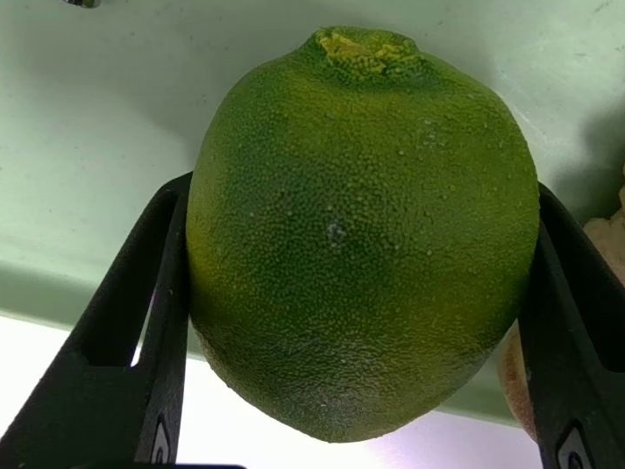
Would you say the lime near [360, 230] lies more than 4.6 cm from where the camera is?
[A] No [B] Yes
B

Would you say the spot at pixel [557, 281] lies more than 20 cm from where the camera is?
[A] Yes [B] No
B

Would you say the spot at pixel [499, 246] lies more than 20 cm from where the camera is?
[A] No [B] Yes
A

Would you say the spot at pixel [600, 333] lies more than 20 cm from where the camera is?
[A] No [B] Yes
A

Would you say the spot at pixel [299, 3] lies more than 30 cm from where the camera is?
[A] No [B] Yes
A

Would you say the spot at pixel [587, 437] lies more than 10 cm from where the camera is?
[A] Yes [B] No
B

